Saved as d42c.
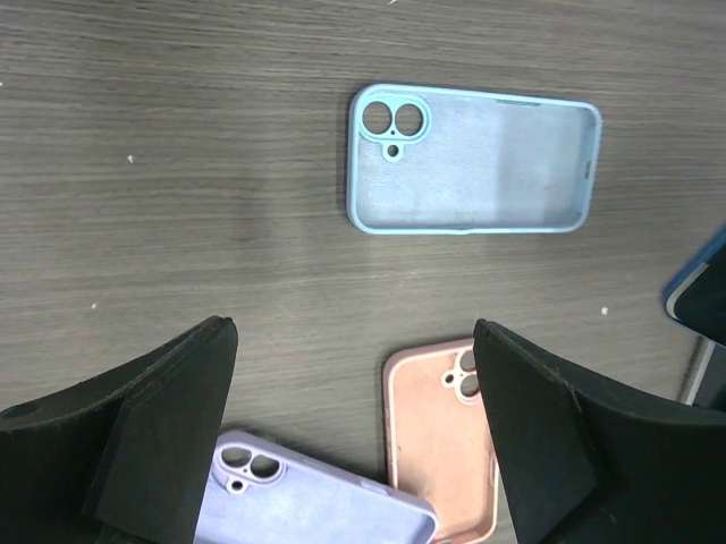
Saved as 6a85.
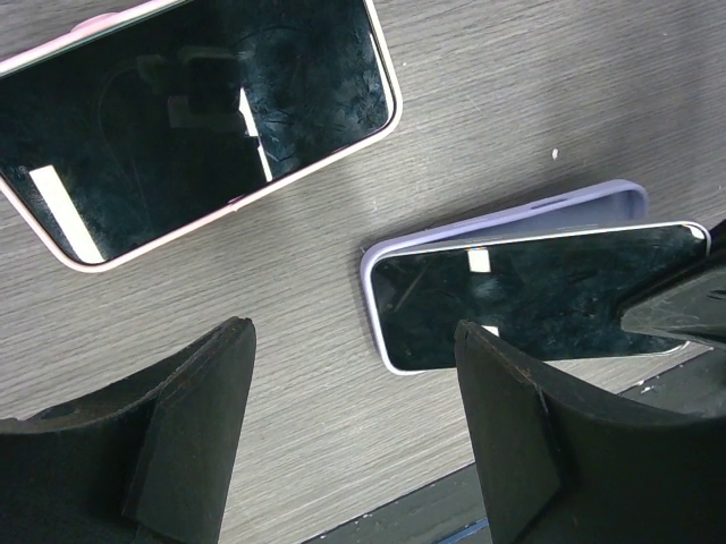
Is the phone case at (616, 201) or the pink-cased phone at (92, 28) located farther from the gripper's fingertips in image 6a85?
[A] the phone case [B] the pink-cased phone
A

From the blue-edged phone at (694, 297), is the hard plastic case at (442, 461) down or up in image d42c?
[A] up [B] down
B

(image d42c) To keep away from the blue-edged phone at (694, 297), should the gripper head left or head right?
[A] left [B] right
A

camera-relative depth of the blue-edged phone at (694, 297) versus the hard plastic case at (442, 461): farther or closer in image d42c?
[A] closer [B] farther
A

